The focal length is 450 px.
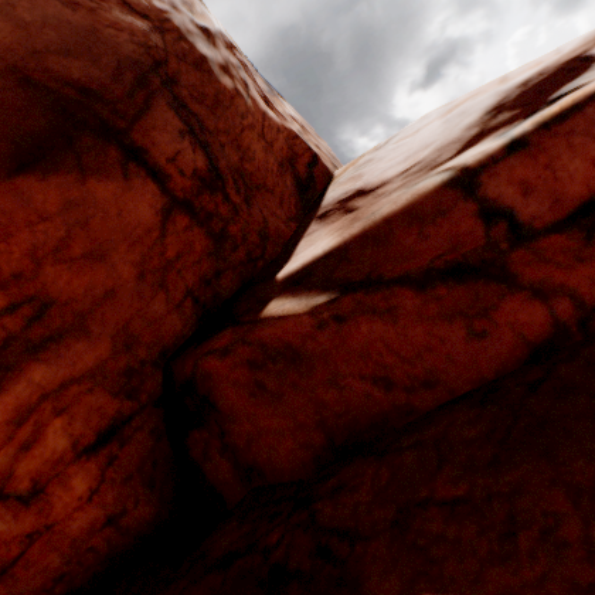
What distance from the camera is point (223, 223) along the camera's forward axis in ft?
20.4

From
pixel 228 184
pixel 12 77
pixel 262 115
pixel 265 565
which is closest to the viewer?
pixel 265 565

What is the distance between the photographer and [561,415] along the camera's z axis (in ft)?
12.4

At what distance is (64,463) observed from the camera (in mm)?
4721

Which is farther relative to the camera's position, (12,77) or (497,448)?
(12,77)

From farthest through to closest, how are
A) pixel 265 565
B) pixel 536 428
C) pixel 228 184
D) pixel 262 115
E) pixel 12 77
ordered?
pixel 262 115 → pixel 228 184 → pixel 12 77 → pixel 265 565 → pixel 536 428

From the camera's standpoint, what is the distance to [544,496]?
343 cm

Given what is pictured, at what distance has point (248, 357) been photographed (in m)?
5.08

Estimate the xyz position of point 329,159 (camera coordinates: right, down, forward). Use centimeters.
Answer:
(66, -292, 918)

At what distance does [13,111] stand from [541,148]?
18.7 ft

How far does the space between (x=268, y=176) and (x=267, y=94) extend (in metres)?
2.66

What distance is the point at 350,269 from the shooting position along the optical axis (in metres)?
5.57

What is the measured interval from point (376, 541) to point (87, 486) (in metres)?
2.97

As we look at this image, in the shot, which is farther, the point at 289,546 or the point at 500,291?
the point at 500,291

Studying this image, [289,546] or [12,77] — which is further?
[12,77]

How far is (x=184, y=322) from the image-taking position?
603 cm

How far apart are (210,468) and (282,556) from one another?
5.75ft

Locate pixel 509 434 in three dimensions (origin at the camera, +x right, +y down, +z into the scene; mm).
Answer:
(1701, 1066, 3887)

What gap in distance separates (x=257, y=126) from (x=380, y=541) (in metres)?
6.20

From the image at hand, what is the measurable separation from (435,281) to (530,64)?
4775 millimetres

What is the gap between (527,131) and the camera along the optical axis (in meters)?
5.02

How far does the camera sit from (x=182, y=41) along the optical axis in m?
6.15

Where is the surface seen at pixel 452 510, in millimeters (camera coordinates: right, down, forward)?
(1148, 1548, 3660)
